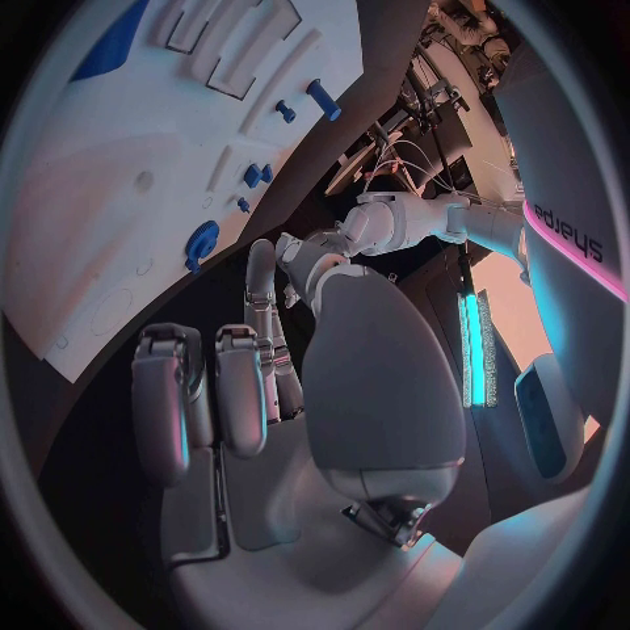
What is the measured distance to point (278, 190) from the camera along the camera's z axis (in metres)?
0.392

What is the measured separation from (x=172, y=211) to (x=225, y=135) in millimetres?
82

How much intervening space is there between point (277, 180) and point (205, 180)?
0.215 metres

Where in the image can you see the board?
(118, 197)

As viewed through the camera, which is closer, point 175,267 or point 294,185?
point 175,267

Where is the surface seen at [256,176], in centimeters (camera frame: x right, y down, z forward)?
(-7.0, -14.6, 20.0)

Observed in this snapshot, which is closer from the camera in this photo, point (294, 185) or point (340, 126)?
point (340, 126)

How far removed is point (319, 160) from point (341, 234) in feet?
0.856

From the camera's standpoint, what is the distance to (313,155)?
363 millimetres

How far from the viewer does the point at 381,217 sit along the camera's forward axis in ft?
1.050

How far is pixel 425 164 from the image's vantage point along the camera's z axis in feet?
3.315

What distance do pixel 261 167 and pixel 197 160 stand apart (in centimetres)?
12.3

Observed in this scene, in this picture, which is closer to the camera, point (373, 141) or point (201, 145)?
point (201, 145)

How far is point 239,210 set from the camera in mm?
288

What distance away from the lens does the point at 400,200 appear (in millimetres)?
331

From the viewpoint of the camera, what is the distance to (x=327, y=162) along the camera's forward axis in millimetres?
500

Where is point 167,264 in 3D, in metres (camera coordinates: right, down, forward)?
(-0.198, -0.056, 0.194)

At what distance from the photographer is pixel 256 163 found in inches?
7.95
